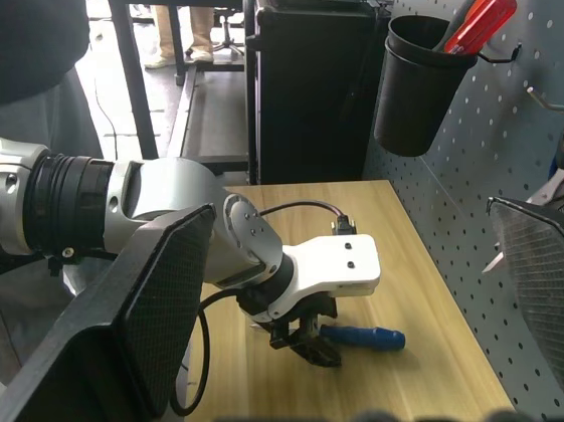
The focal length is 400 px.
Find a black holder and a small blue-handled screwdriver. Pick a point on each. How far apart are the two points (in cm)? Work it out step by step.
Black holder: at (420, 77), depth ≈ 35.1 cm
Small blue-handled screwdriver: at (378, 339), depth ≈ 38.8 cm
Difference in the image plane ≈ 24.9 cm
Depth difference = 38.8 - 35.1 = 3.7 cm
Distance = √(difference in the image plane² + depth difference²) = √(24.9² + 3.7²) = 25.2 cm
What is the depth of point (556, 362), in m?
0.079
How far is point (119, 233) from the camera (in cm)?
23.2
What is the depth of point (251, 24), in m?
0.830
